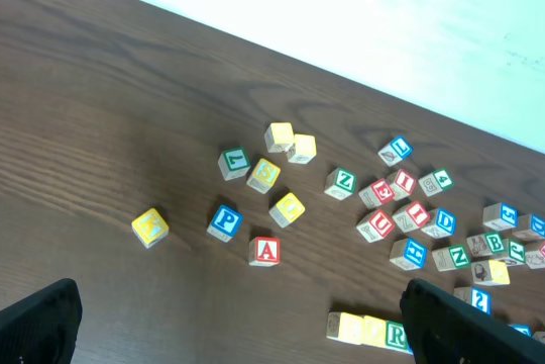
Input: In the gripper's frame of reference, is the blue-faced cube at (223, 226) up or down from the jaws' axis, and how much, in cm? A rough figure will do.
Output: Move the gripper 14 centimeters down.
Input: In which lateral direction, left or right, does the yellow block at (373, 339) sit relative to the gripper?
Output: Right, judging by the image.
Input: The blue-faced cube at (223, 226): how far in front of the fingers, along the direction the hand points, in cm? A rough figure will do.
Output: Approximately 25 centimeters.
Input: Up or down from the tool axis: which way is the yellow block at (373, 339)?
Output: Move down.
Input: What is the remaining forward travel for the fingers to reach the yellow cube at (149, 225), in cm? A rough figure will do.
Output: About 23 centimeters along the axis.
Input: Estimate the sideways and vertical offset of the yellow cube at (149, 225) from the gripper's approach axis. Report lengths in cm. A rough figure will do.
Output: It's 10 centimeters to the left and 13 centimeters down in the gripper's frame.
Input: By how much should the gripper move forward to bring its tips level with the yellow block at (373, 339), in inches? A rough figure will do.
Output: 7 inches.
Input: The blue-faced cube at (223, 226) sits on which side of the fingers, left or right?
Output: Left, that's it.
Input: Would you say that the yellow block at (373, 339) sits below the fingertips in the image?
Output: Yes.
